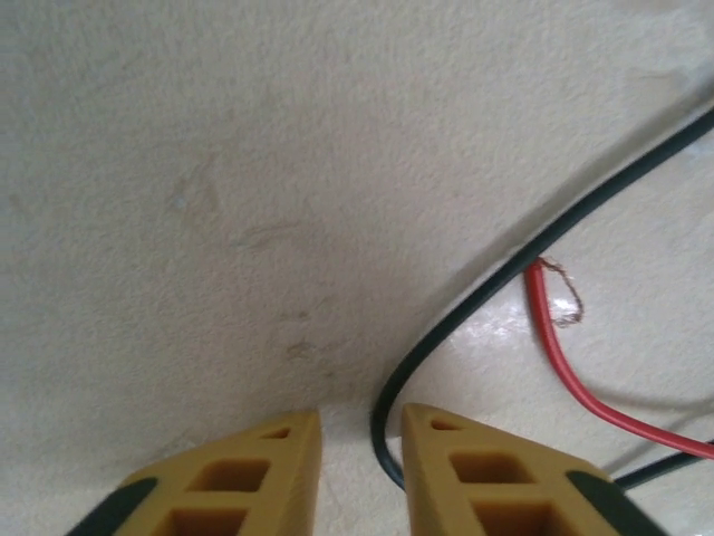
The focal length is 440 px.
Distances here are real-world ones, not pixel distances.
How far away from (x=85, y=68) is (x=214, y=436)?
71 millimetres

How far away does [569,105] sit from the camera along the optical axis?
77 mm

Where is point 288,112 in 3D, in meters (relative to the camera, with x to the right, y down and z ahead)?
(-0.010, -0.025, 0.071)

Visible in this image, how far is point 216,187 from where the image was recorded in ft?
0.241

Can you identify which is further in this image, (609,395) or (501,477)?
(609,395)

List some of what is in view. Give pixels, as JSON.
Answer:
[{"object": "thin black wire", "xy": [480, 290]}, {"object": "thin red wire", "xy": [563, 369]}]

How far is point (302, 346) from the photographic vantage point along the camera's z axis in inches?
3.38

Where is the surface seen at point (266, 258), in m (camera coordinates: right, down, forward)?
(-0.016, -0.001, 0.079)

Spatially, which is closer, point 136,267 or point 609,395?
point 136,267

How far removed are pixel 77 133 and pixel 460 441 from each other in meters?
0.079

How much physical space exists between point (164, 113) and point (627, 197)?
8.6 cm

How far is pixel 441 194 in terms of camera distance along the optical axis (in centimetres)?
7.9

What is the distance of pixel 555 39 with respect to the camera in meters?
0.072

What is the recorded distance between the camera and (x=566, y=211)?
83mm

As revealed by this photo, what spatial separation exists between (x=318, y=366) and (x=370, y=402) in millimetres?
15

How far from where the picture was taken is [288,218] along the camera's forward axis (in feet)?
0.252

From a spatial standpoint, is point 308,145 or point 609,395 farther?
point 609,395

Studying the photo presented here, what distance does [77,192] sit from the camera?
0.071 m
